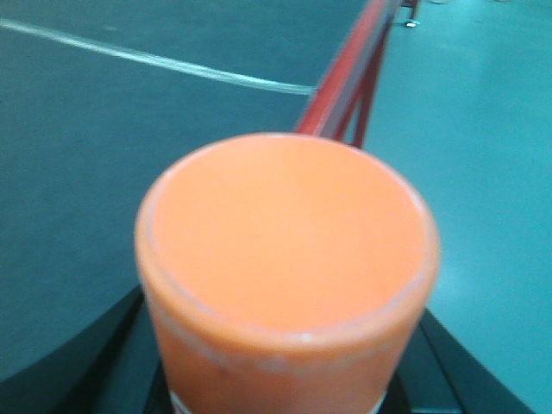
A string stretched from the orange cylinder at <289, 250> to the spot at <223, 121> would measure 55.0 cm.
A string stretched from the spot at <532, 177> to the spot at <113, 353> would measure 199.1 cm.
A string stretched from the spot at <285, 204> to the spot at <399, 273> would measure 2.6 cm.
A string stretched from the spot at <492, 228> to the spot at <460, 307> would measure 34.7 cm.
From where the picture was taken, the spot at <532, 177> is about 173.5 cm away.
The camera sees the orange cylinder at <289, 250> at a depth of 7.8 cm.
